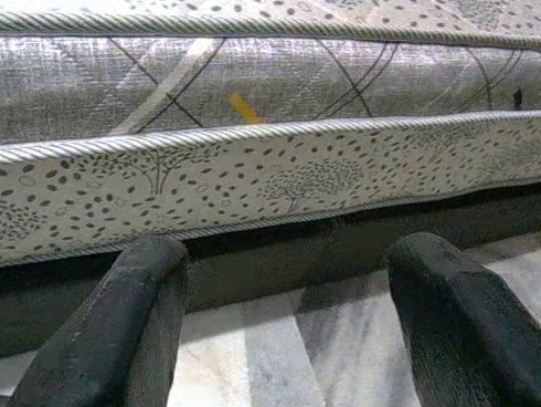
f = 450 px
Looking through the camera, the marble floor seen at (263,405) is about five hundred eighty-four millimetres away.
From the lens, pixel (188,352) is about five hundred ninety-two millimetres away.
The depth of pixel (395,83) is three hundred fifty-nine millimetres.
